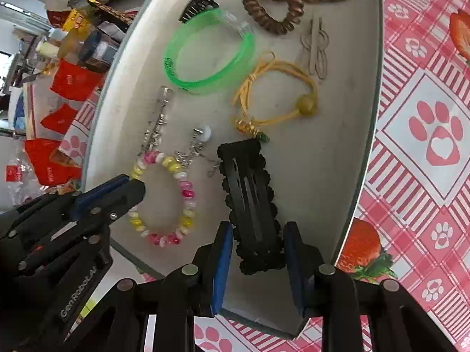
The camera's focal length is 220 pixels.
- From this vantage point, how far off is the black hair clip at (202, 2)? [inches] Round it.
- 6 inches
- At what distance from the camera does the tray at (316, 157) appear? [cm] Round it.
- 13 centimetres
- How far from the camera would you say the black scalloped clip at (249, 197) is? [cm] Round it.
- 13 centimetres
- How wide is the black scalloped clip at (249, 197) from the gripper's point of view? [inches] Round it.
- 1 inch
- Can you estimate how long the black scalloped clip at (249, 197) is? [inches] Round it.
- 3 inches
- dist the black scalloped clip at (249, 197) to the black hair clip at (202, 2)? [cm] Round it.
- 17 centimetres
